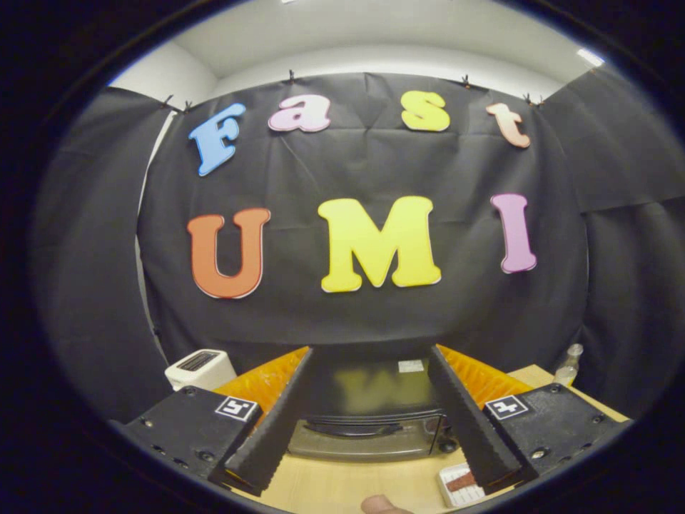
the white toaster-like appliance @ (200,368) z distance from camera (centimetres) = 43.1
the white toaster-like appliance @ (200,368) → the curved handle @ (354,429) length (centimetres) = 43.5
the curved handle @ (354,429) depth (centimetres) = 23.6
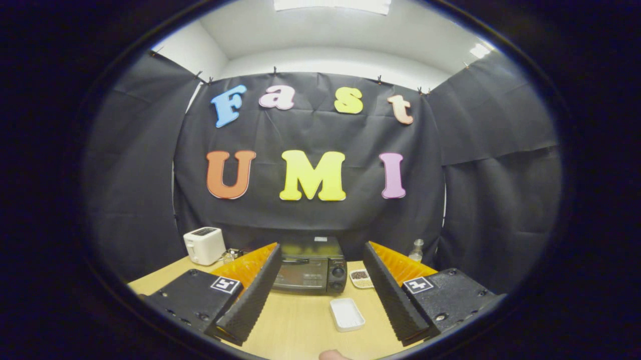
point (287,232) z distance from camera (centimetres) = 77.4
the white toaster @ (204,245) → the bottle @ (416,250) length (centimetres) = 88.3
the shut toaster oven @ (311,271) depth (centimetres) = 43.0
